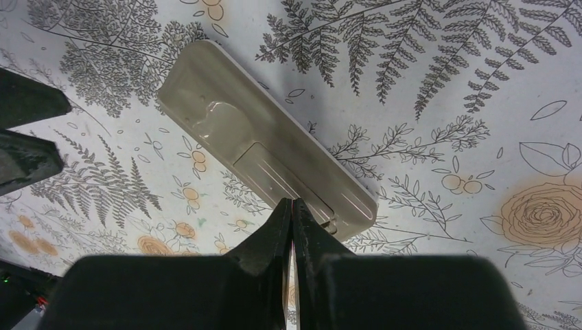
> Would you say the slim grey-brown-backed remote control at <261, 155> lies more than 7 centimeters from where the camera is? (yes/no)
yes
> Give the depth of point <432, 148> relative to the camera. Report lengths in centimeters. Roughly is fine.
about 15 centimeters
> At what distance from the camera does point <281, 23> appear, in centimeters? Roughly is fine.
about 14 centimeters
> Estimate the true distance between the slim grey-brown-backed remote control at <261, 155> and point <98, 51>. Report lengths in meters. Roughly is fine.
about 0.12 meters
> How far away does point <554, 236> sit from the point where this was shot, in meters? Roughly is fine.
about 0.15 meters
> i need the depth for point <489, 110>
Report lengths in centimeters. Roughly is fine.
about 13 centimeters
